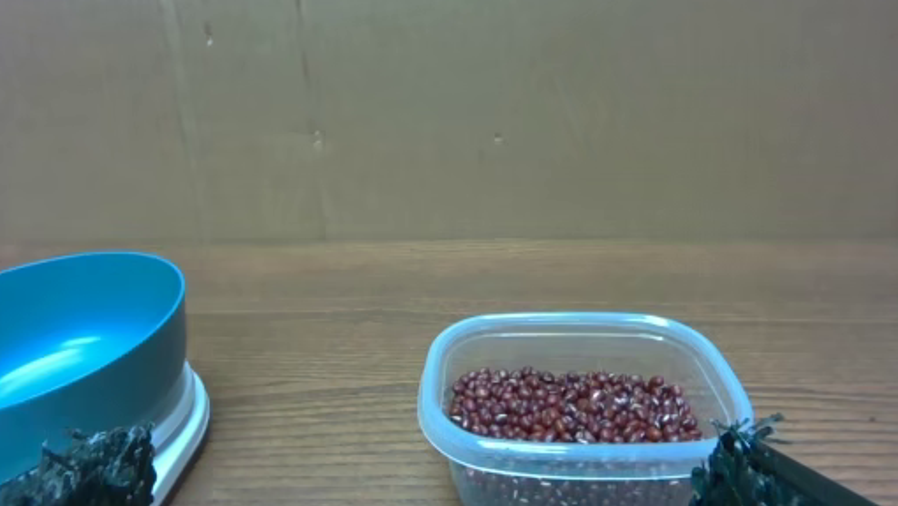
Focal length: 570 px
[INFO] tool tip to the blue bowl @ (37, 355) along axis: 9.3in.
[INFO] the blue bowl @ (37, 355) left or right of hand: Left.
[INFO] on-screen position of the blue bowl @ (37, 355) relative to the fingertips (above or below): Above.
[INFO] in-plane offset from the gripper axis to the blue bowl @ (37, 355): Left by 10.3in, then down by 5.8in.
